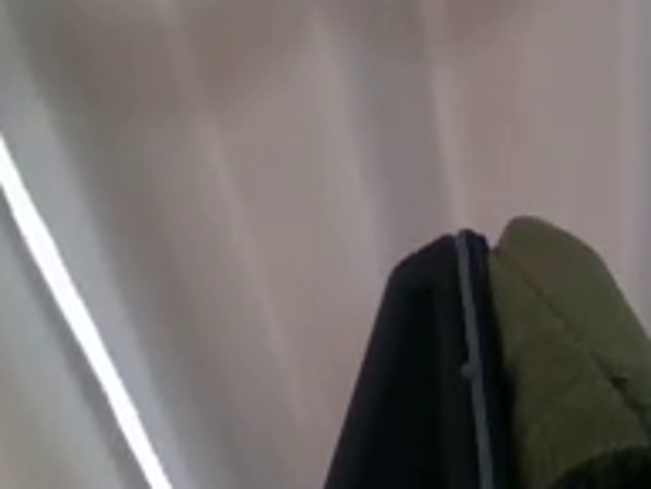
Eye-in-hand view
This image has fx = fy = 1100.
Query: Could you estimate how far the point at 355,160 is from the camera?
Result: about 701 mm
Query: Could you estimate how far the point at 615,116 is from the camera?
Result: about 730 mm
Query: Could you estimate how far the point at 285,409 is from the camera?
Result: about 841 mm
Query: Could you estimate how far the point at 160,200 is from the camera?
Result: about 701 mm
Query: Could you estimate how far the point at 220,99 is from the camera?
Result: about 669 mm
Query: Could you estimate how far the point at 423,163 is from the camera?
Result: about 728 mm
